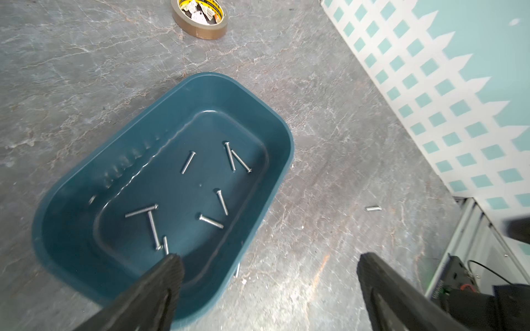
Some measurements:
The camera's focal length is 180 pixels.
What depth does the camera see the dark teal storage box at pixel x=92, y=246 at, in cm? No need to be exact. 18 cm.
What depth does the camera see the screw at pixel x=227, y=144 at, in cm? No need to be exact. 28 cm.
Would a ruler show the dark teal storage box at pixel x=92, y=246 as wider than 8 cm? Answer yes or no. Yes.
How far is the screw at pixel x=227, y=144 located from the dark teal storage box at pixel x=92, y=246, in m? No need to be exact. 0.18 m.
